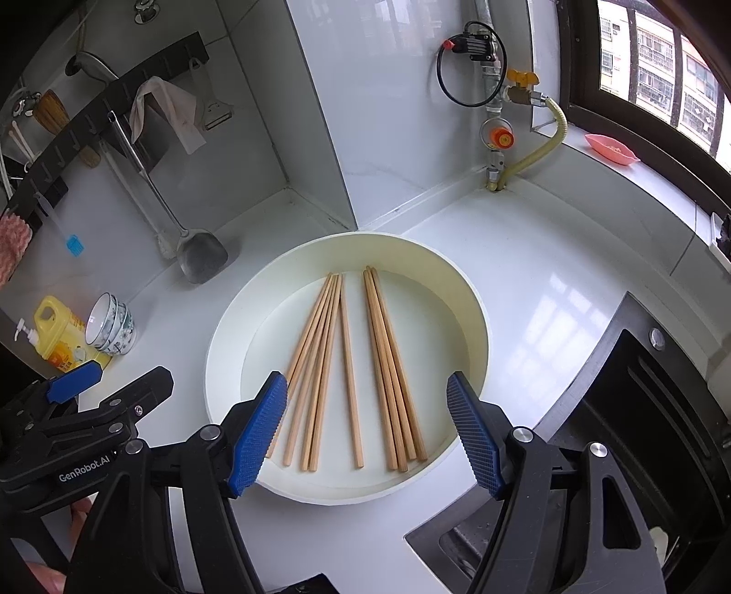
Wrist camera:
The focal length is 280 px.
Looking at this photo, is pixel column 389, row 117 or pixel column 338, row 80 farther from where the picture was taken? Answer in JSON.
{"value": "pixel column 389, row 117"}

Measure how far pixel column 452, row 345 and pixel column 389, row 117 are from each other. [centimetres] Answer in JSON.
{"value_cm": 29.2}

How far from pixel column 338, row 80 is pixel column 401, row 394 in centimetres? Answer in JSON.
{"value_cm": 34.4}

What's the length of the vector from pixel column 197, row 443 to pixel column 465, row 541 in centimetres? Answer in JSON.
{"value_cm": 26.2}

